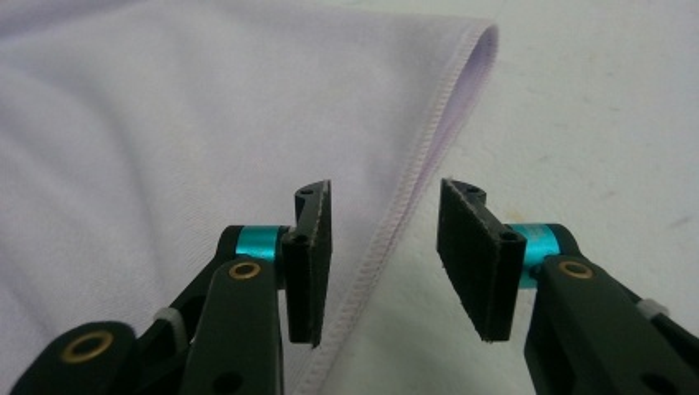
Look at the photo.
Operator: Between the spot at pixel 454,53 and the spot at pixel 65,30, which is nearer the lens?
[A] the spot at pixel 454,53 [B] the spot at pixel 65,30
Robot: A
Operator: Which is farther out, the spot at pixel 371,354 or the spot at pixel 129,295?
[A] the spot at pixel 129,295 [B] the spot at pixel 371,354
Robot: A
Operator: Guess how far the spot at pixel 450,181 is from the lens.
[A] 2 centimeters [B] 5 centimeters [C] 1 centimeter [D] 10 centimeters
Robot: D
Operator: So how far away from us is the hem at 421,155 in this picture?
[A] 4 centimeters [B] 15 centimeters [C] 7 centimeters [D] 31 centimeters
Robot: B
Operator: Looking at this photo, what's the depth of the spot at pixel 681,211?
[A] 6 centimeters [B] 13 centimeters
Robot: B
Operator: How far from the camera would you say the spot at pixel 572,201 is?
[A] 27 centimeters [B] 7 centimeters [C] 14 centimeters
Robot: C
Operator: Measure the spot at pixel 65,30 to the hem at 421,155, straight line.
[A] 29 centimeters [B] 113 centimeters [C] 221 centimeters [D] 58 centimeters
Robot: A
